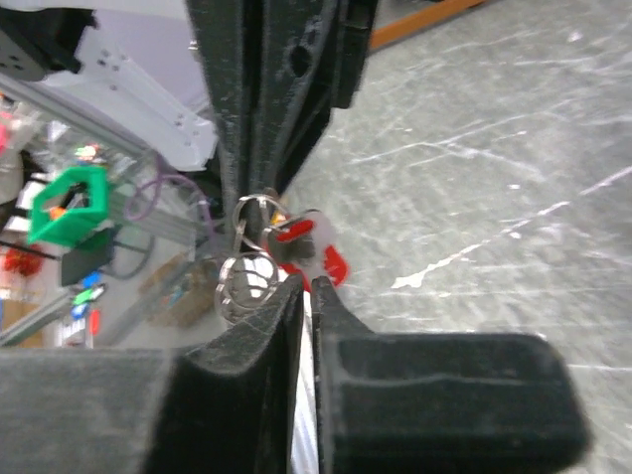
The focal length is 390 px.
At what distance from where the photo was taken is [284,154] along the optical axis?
0.152m

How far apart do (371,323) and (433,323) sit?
0.077 m

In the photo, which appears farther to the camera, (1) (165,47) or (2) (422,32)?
(1) (165,47)

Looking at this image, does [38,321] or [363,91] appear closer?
[363,91]

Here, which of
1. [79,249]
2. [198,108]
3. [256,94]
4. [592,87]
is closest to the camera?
[256,94]

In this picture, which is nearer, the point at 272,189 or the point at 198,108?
the point at 272,189

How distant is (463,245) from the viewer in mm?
455

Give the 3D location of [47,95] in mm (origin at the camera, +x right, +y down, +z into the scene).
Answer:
(-475, -249, 689)

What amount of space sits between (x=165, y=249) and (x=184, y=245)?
4.9cm

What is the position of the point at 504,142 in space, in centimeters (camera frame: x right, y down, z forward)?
(22.9, -11.5, 46.7)

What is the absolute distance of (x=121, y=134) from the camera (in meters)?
0.816

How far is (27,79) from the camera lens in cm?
33.2

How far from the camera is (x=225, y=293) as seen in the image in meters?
0.154

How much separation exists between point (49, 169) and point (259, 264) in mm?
1007

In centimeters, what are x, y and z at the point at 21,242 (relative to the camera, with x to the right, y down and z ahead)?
(-149.1, 3.0, 198.5)

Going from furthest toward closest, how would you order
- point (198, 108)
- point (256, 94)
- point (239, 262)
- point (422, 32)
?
point (198, 108), point (422, 32), point (239, 262), point (256, 94)

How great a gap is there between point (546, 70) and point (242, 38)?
484 mm

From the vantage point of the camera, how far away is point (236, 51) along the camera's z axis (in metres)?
0.120

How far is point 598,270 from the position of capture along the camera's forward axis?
382 millimetres

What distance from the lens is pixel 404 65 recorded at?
0.575 metres

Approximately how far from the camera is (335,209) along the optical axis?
1.837 ft

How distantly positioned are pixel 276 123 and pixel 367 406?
115 millimetres

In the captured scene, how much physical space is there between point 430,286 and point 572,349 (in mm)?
152
